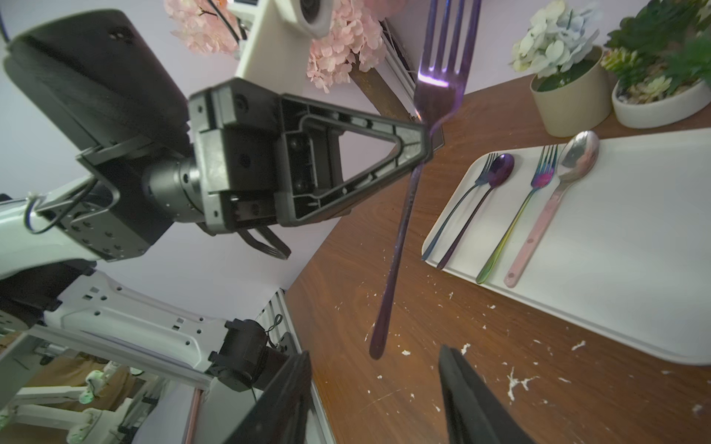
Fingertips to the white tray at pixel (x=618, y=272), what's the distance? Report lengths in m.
0.263
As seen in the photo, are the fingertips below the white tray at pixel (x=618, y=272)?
yes
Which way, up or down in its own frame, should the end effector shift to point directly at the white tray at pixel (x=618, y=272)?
down
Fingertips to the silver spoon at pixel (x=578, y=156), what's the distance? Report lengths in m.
0.354
